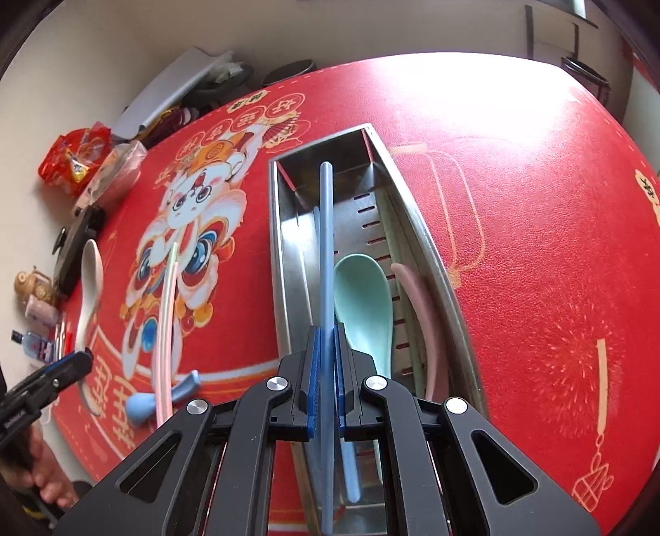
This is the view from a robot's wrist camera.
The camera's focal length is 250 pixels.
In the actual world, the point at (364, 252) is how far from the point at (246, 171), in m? 0.197
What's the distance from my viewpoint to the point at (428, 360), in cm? 12.0
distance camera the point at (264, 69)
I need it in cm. 88.6
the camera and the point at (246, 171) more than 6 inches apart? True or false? true
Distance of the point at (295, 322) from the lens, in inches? 5.8
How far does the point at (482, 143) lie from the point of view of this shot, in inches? 7.7
